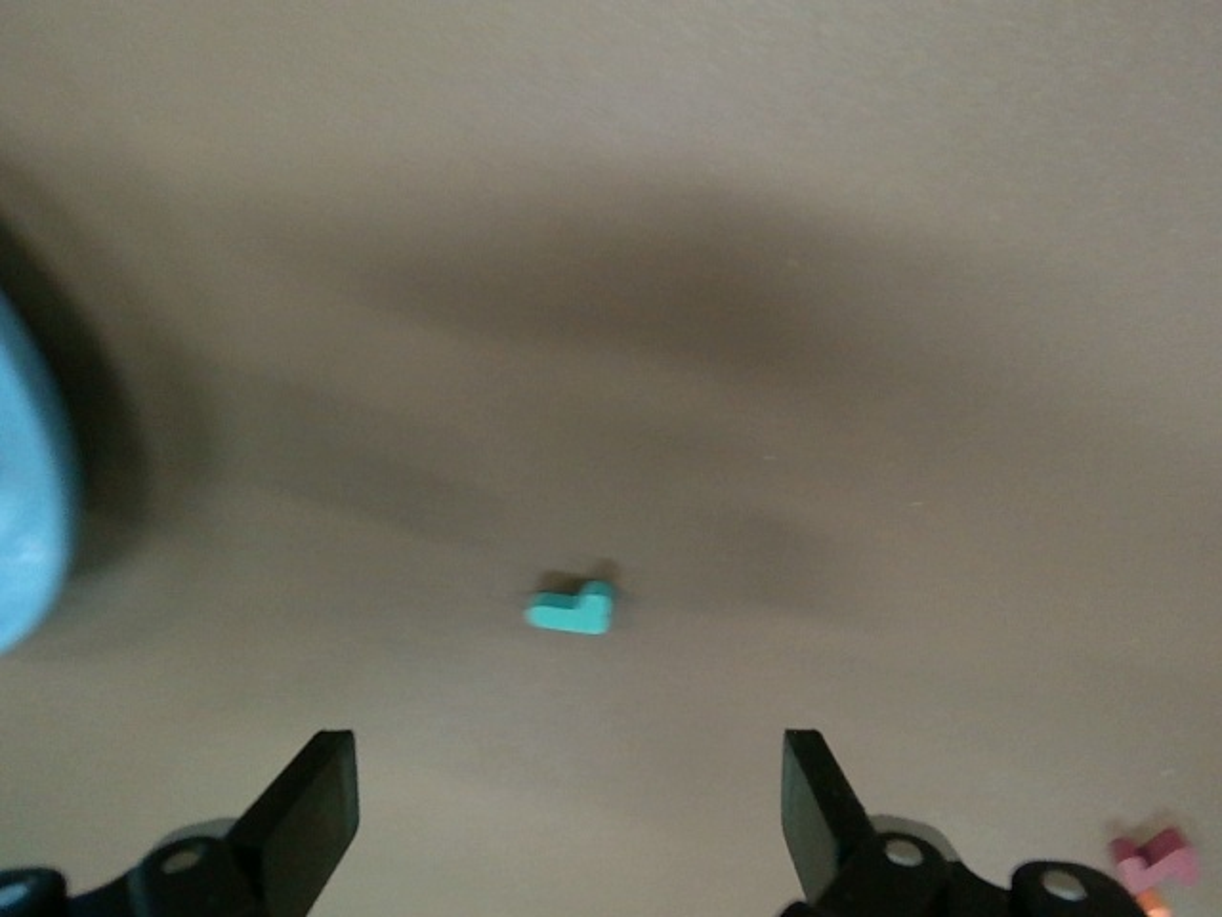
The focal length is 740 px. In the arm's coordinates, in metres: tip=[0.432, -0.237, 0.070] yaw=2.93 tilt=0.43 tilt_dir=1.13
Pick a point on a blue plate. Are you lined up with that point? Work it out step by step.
Blue plate: pixel (41, 482)
Where the gripper would land: (607, 544)
Gap right in the image ≈ -0.156 m
Gap up in the image ≈ 0.033 m
Image right, in the arm's axes = (cos(yaw), sin(yaw)) = (cos(2.93), sin(2.93)) = (-0.978, 0.210)
Image up, in the arm's axes = (-sin(yaw), cos(yaw)) = (-0.210, -0.978)
Move = gap right × image right + gap up × image up = -0.156 × (-0.978, 0.210) + 0.033 × (-0.210, -0.978) = (0.146, -0.065) m
Goal = tip + move = (0.432, -0.237) + (0.146, -0.065) = (0.578, -0.302) m
Distance to move = √(0.146² + (-0.065)²) = 0.160 m
Lined up (within 0.02 m)? 0.160 ≥ 0.02, so no
